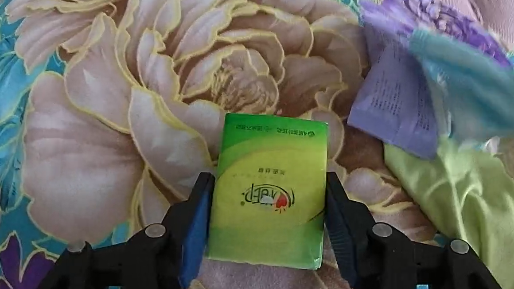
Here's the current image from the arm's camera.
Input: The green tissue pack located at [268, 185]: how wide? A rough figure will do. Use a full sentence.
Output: The green tissue pack located at [268, 185] has a width of 4 centimetres.
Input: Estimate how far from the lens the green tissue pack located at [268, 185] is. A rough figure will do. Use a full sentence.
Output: Looking through the camera, the green tissue pack located at [268, 185] is about 10 centimetres away.
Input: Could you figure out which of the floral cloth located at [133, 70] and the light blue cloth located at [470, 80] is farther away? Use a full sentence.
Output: Of the floral cloth located at [133, 70] and the light blue cloth located at [470, 80], the one sitting further away is the floral cloth.
